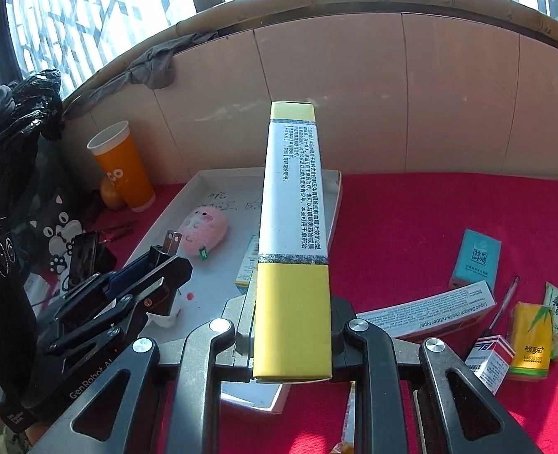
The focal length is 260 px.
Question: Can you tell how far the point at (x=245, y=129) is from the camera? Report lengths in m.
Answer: 0.38 m

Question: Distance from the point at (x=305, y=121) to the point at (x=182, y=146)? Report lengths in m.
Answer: 0.39 m

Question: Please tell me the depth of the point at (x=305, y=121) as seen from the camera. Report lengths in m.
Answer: 0.10 m

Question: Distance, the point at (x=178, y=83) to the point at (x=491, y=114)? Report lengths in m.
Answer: 0.50 m

